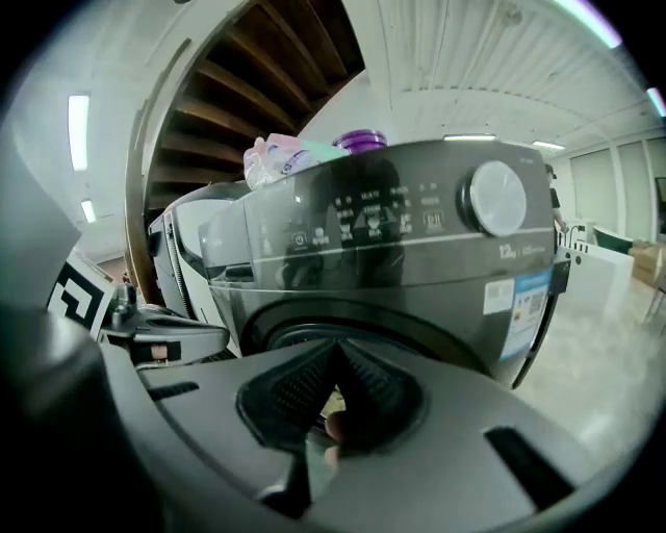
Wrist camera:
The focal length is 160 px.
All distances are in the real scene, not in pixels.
how far is it the spot at (215, 172) to the spot at (390, 156)
Reply in plain English. Approximately 1815 millimetres.
Where along the depth axis is the spot at (328, 137), counting from the camera? Reply in plain English. It's about 1378 millimetres away.
Tell me how far it is between the spot at (361, 228) and the spot at (328, 137). Reply in plain English. Roughly 1792 millimetres.
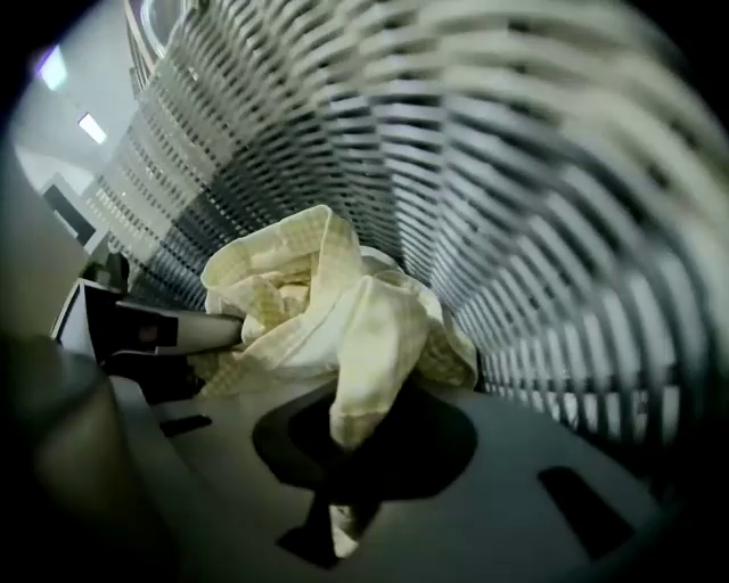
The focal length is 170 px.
how far is it the spot at (248, 224) to the spot at (341, 154)
Reply in plain English. Approximately 161 millimetres.
Where along the depth axis is the spot at (281, 193), counting from the camera? Reply in plain English. It's about 153 millimetres away.
Tell me how far it is between the spot at (236, 161) and the spot at (275, 214). Reply in plain English. Roughly 72 millimetres.
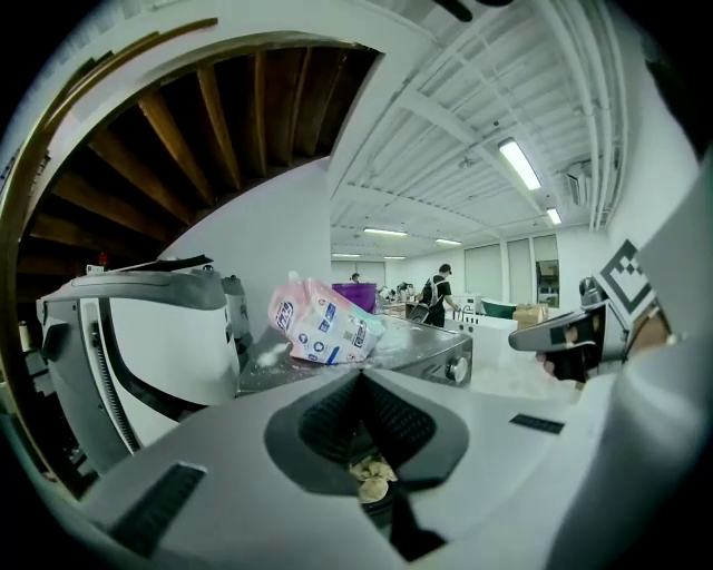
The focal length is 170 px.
how far is it the spot at (345, 220) to the spot at (247, 265)
Reply in plain English. Approximately 2974 millimetres.
Where along the depth axis is the spot at (279, 148), counting from the camera? Reply in plain English. It's about 1138 millimetres away.
Tell me how far it is between the spot at (331, 151) and the spot at (428, 370). Reply in plain English. Roughly 2131 millimetres.
